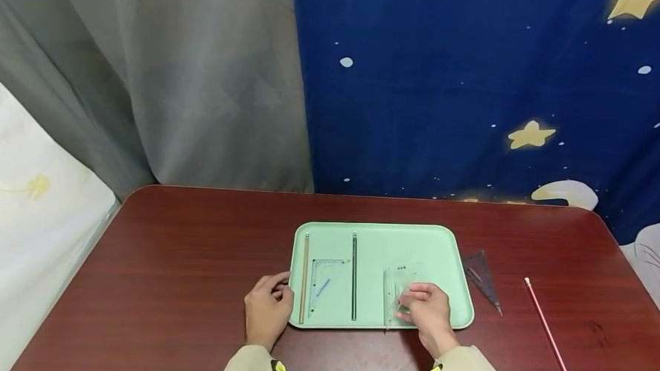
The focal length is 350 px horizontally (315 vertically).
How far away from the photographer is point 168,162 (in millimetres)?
720

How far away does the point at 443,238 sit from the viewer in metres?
0.652

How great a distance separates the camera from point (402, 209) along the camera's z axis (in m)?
0.719

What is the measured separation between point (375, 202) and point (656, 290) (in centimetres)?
53.0

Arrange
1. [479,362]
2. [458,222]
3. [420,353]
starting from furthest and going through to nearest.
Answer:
1. [458,222]
2. [420,353]
3. [479,362]

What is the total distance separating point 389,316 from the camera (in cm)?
54.3

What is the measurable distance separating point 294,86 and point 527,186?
513 millimetres

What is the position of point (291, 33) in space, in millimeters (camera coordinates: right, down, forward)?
(-51, -227, 480)

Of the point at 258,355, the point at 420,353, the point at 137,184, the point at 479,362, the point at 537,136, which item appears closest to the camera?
the point at 479,362

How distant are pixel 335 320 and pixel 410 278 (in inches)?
5.58

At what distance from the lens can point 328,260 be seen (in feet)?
2.057

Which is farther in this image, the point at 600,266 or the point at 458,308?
the point at 600,266

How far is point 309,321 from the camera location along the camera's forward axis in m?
0.555

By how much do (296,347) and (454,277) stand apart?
287mm

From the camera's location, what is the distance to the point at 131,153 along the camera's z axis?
0.726m

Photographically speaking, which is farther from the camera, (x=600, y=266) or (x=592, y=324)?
(x=600, y=266)

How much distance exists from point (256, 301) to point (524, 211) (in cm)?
57.6

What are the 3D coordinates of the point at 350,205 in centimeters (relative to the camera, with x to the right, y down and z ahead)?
(4.3, 4.7, 72.9)

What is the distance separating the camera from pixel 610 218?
686 mm

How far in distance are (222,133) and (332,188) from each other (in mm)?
240

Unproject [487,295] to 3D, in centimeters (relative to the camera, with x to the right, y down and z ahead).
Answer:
(27.0, 21.0, 57.8)

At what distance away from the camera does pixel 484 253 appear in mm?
636

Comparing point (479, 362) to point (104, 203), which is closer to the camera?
point (479, 362)
